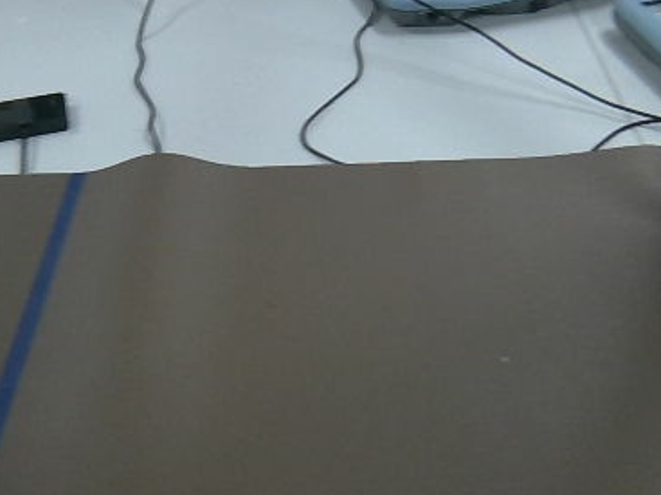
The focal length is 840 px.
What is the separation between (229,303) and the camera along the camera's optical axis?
407 millimetres

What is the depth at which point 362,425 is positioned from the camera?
0.350m

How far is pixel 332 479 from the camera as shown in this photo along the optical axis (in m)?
0.331

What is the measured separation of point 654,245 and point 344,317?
0.534 ft

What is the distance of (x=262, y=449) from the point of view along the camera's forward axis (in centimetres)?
34.3

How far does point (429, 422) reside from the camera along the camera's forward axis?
13.81 inches

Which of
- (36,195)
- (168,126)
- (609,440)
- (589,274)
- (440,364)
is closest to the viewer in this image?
(609,440)

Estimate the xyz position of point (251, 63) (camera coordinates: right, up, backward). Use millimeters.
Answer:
(-70, 162, -743)

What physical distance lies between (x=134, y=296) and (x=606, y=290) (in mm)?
229

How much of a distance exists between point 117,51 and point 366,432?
522 mm

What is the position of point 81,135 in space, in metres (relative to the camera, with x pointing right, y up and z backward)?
(-0.197, 0.088, -0.658)

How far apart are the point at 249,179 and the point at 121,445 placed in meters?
0.187

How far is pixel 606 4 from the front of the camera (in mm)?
796

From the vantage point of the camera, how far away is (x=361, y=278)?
16.43 inches

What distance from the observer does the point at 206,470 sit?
1.101ft

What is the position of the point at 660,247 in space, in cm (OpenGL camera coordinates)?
(16.5, 0.0, -42.8)

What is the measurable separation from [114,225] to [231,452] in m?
0.165

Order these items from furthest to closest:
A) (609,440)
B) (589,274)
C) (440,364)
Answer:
(589,274) → (440,364) → (609,440)

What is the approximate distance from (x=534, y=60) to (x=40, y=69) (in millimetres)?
430

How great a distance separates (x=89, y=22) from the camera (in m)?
0.794

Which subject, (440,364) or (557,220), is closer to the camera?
(440,364)

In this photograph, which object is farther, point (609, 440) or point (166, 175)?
point (166, 175)

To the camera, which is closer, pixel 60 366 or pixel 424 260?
pixel 60 366
